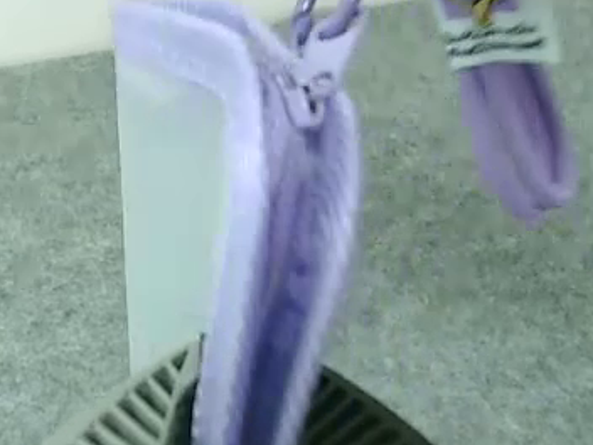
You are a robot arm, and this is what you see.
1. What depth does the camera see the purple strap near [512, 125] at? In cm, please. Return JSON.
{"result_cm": 17}
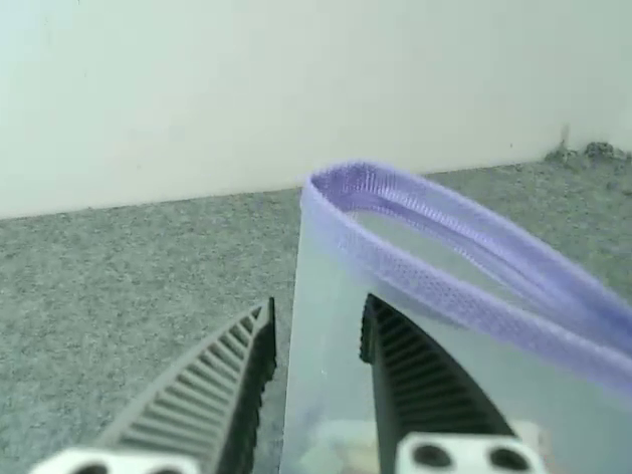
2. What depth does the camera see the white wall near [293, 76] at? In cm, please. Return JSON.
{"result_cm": 43}
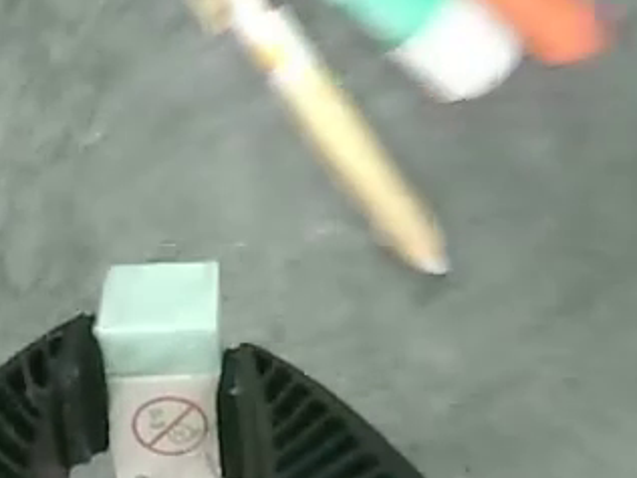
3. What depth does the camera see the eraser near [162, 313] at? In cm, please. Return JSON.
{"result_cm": 12}
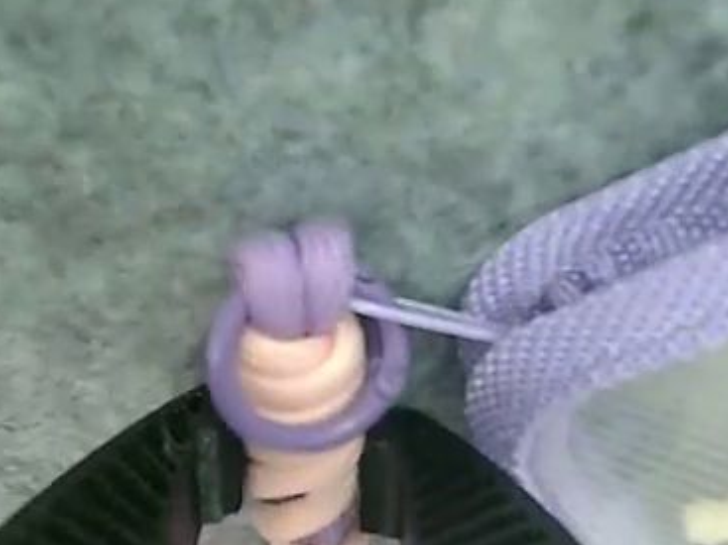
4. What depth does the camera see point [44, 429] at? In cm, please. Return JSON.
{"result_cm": 12}
